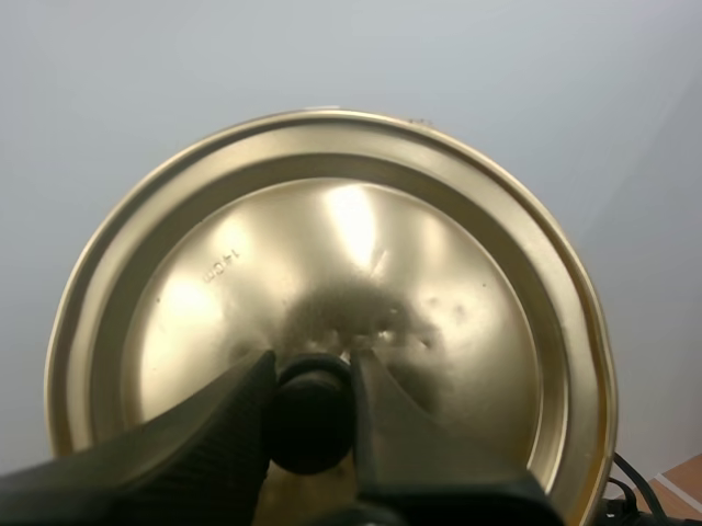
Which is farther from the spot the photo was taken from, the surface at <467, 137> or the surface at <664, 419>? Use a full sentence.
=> As for the surface at <467, 137> and the surface at <664, 419>, the farther away is the surface at <664, 419>.
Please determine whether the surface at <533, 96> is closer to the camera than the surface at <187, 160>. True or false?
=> false
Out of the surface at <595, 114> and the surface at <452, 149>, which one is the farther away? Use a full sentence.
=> Out of the surface at <595, 114> and the surface at <452, 149>, the one further from the camera is the surface at <595, 114>.
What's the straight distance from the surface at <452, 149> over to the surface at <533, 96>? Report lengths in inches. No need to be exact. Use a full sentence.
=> From the surface at <452, 149> to the surface at <533, 96> it is 15 inches.
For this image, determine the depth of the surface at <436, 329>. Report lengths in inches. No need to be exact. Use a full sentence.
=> The surface at <436, 329> has a depth from the camera of 5 inches.
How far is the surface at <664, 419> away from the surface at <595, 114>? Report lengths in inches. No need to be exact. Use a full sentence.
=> The straight-line distance between the surface at <664, 419> and the surface at <595, 114> is 18 inches.
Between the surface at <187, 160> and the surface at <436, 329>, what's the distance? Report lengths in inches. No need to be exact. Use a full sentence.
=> A straight line from the surface at <187, 160> to the surface at <436, 329> would be 4 inches long.
